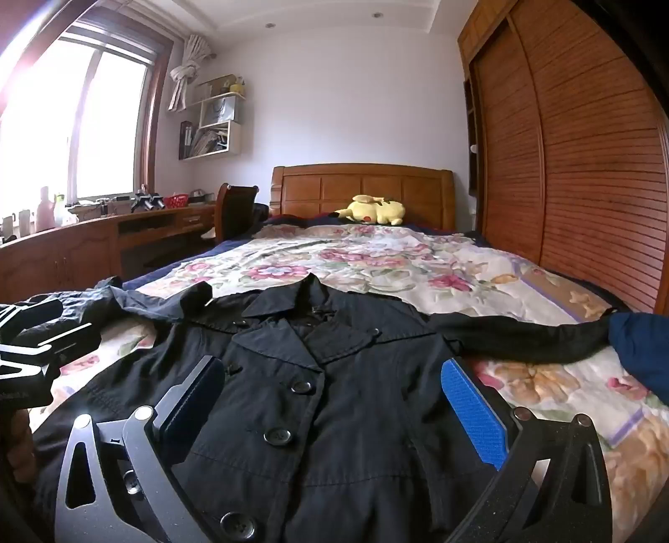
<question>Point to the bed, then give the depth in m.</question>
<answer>(417, 267), 0.81 meters</answer>
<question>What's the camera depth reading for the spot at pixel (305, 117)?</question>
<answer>1.78 meters</answer>
